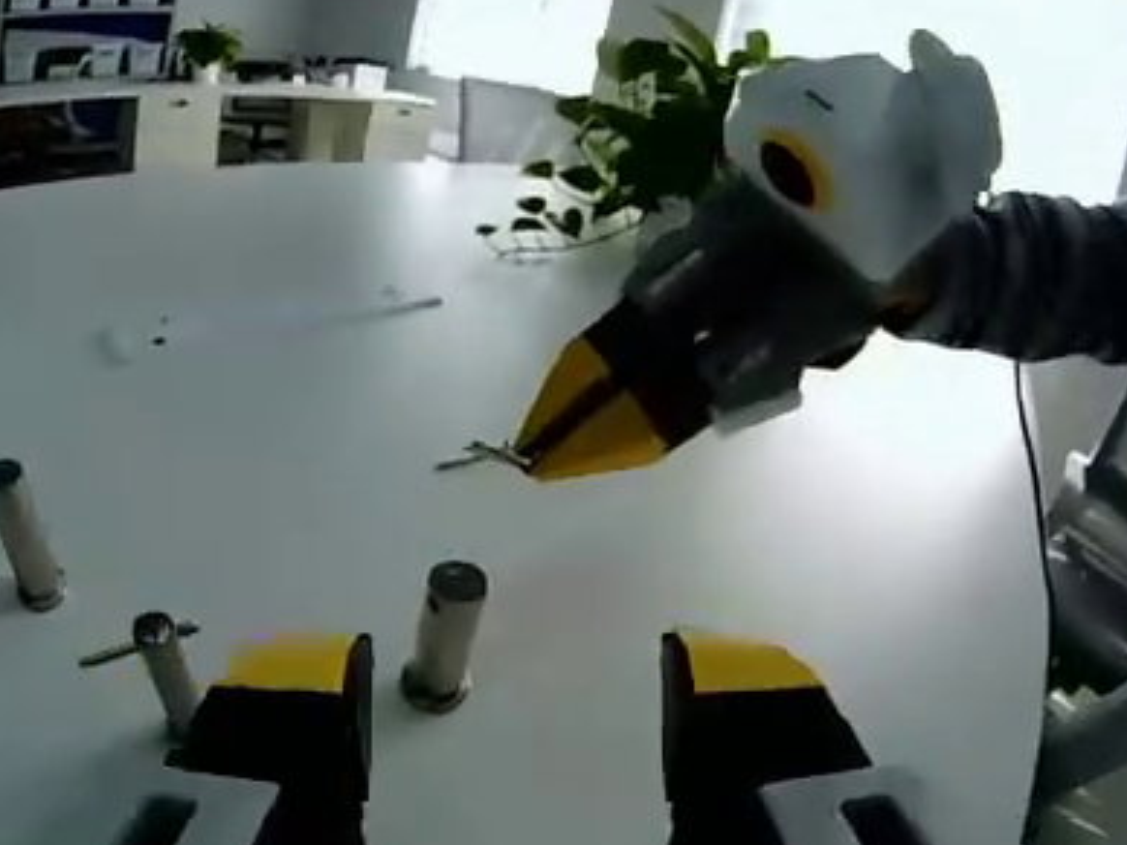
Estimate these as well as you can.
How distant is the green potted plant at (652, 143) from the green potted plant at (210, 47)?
Somewhere around 2911 mm.
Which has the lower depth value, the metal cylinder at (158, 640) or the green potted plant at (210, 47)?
The metal cylinder is nearer.
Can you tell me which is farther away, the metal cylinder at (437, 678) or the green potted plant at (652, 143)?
The green potted plant is the more distant one.
